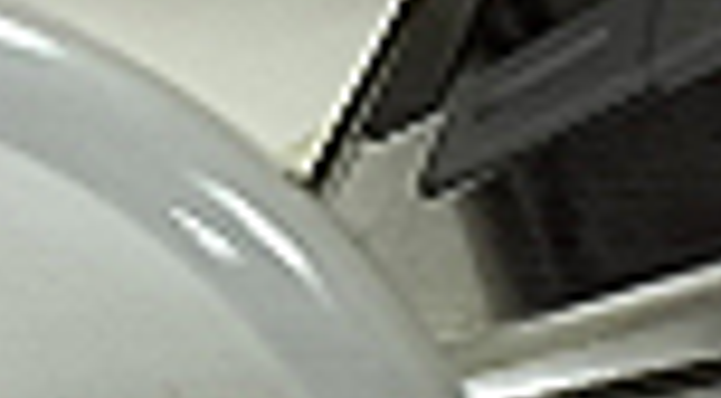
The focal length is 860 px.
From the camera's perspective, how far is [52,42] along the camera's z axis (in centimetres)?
12.5

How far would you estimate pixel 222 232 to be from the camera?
11.8 centimetres

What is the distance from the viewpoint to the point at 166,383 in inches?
5.76

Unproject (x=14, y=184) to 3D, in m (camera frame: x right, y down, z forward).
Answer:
(-0.056, -0.002, 0.134)

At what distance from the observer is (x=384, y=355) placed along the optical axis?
112 mm

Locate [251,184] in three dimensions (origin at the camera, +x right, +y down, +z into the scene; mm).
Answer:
(-15, -2, 120)

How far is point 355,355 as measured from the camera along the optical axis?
113 mm

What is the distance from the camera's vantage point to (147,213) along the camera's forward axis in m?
0.126

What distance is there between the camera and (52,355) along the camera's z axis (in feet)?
0.483

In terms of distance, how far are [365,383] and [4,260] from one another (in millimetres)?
70

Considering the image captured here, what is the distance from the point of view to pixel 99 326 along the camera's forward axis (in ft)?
0.471

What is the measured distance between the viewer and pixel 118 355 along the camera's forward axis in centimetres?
14.5

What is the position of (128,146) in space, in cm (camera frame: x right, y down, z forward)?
(-3.4, -0.8, 12.3)
